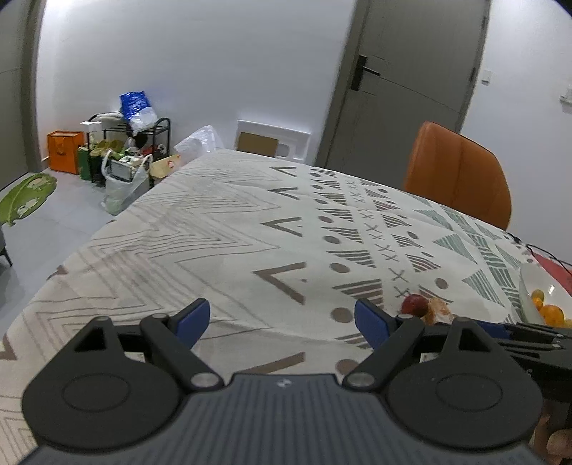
### Range to the black rack at pixel 136,143? Use a full sentence.
The black rack at pixel 136,143 is at a depth of 5.0 feet.

### Range to the red fruit at pixel 415,305? Use a full sentence.
The red fruit at pixel 415,305 is at a depth of 0.7 feet.

### Range to the point at 209,231? Use a full sentence.
The point at 209,231 is at a depth of 0.8 feet.

### Range to the point at 245,250? Use a full sentence.
The point at 245,250 is at a depth of 0.8 feet.

### Range to the point at 144,77? Use a full sentence.
The point at 144,77 is at a depth of 4.5 feet.

### Range to the point at 104,121? Use a full sentence.
The point at 104,121 is at a depth of 4.5 feet.

### Of the point at 217,143 and the point at 218,322, which lies nearer to the camera? Use a full sentence.
Weighing the point at 217,143 against the point at 218,322 for camera distance, the nearer is the point at 218,322.

